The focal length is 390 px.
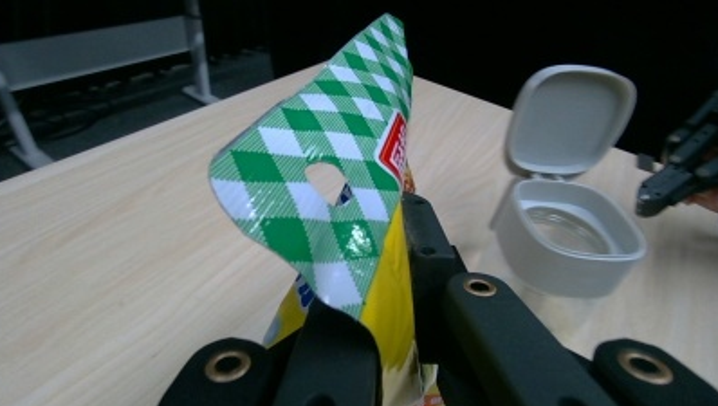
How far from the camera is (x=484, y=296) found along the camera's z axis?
0.07 meters

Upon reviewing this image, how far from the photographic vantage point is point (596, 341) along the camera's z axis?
304mm

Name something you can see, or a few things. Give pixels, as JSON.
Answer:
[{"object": "snack bag", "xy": [334, 181]}]

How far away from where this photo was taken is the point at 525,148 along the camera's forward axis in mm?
279

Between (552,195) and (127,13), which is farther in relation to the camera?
(127,13)

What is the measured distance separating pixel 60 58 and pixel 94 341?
5.087 feet

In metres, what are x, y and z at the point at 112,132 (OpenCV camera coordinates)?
(-1.021, -0.292, 1.590)

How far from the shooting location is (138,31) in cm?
152.9

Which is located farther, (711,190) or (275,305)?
(711,190)

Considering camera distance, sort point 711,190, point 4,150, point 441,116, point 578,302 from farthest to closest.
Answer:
point 4,150
point 441,116
point 711,190
point 578,302

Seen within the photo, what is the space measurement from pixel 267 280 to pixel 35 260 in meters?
0.18

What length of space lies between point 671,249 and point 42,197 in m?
0.61

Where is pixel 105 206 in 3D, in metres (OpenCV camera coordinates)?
(-0.232, 0.003, 0.352)

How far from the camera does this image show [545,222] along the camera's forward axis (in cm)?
28.8

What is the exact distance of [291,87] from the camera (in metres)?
0.59

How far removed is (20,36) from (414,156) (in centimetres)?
154.9

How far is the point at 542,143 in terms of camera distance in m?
0.28

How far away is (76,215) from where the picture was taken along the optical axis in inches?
13.35
